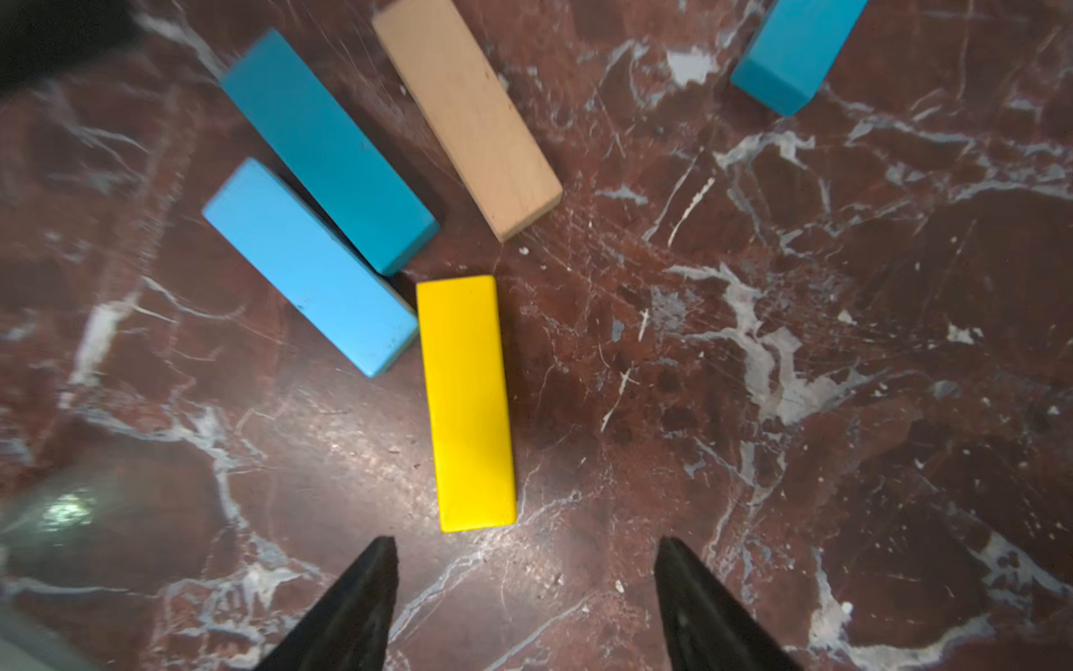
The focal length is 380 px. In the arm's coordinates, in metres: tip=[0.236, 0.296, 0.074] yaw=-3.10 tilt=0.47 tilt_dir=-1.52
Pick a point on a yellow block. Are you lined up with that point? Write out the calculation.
Yellow block: at (456, 303)
Spot straight below the gripper: (528, 464)
Gap right in the image ~ -0.027 m
Gap up in the image ~ 0.062 m
Image right, in the arm's axes = (cos(yaw), sin(yaw)) = (cos(-3.10), sin(-3.10)) = (-0.999, -0.042)
Image up, in the arm's axes = (-sin(yaw), cos(yaw)) = (0.042, -0.999)
Move = gap right * image right + gap up * image up = -0.027 * (-0.999, -0.042) + 0.062 * (0.042, -0.999) = (0.030, -0.061) m
Target = tip + move = (0.236, 0.296) + (0.030, -0.061) = (0.266, 0.235) m
Length of the move = sqrt(0.030**2 + (-0.061)**2) = 0.068 m
Lined up (within 0.02 m)? 0.068 >= 0.02, so no
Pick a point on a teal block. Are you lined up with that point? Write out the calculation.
Teal block: at (788, 59)
Spot straight below the gripper: (528, 464)
Gap right in the image ~ 0.098 m
Gap up in the image ~ 0.150 m
Image right, in the arm's axes = (cos(yaw), sin(yaw)) = (cos(-3.10), sin(-3.10)) = (-0.999, -0.042)
Image up, in the arm's axes = (-sin(yaw), cos(yaw)) = (0.042, -0.999)
Move = gap right * image right + gap up * image up = 0.098 * (-0.999, -0.042) + 0.150 * (0.042, -0.999) = (-0.092, -0.154) m
Target = tip + move = (0.236, 0.296) + (-0.092, -0.154) = (0.144, 0.142) m
Length of the move = sqrt((-0.092)**2 + (-0.154)**2) = 0.179 m
Lined up (within 0.02 m)? 0.179 >= 0.02, so no
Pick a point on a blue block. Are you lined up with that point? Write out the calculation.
Blue block: at (277, 91)
Spot straight below the gripper: (528, 464)
Gap right in the image ~ -0.095 m
Gap up in the image ~ 0.137 m
Image right, in the arm's axes = (cos(yaw), sin(yaw)) = (cos(-3.10), sin(-3.10)) = (-0.999, -0.042)
Image up, in the arm's axes = (-sin(yaw), cos(yaw)) = (0.042, -0.999)
Move = gap right * image right + gap up * image up = -0.095 * (-0.999, -0.042) + 0.137 * (0.042, -0.999) = (0.101, -0.133) m
Target = tip + move = (0.236, 0.296) + (0.101, -0.133) = (0.337, 0.163) m
Length of the move = sqrt(0.101**2 + (-0.133)**2) = 0.167 m
Lined up (within 0.02 m)? 0.167 >= 0.02, so no
